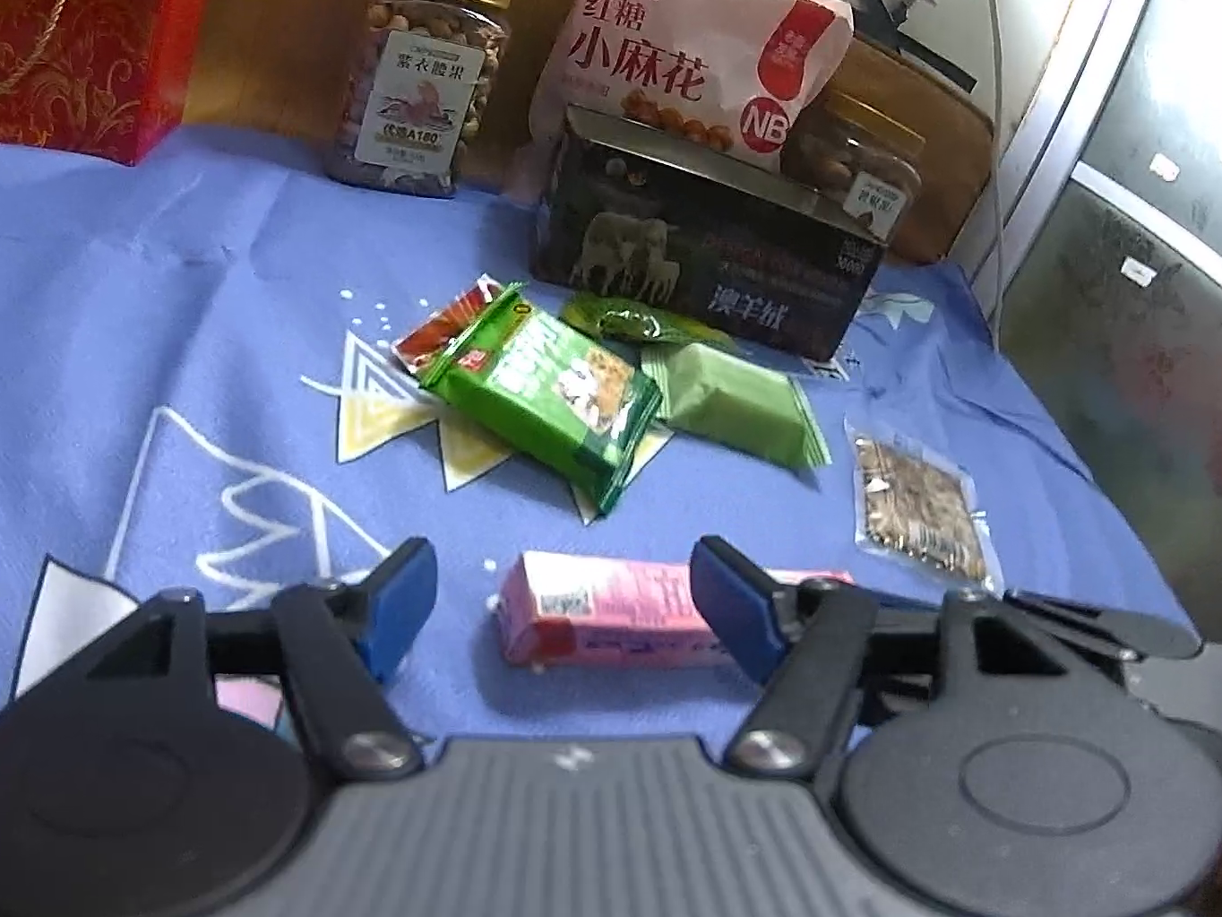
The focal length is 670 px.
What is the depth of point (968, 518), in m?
0.298
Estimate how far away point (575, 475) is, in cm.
22.6
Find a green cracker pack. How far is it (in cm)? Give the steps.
Location: (546, 397)
Endpoints: (465, 329), (633, 454)
Apparent size = sqrt((633 - 465)^2 + (454 - 329)^2) = 209 px
Actual size: about 7.4 cm
Depth = focal length * actual size / apparent size = 670 * 7.4 / 209 = 23.7 cm
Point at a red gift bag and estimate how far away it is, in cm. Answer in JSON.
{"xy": [64, 4], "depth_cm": 24.2}
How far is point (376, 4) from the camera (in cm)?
34.8
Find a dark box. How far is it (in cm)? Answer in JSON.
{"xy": [704, 246], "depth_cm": 36.2}
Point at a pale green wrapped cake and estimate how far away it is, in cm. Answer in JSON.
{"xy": [735, 402], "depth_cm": 28.5}
